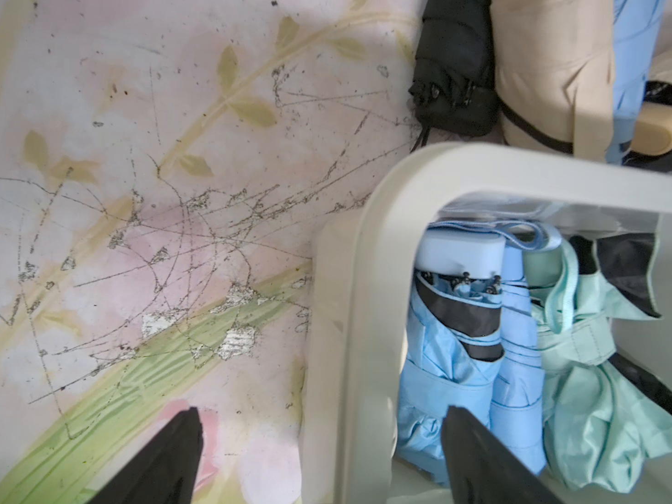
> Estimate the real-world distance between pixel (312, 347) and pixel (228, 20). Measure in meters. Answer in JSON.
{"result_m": 0.206}
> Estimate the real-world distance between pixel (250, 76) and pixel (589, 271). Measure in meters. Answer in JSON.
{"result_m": 0.245}
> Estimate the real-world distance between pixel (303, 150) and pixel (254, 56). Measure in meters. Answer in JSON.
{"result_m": 0.061}
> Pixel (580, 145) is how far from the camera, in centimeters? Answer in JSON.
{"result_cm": 18.8}
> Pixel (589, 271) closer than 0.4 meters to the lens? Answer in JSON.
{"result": true}
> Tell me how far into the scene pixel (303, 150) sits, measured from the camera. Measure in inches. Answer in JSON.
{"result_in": 8.3}
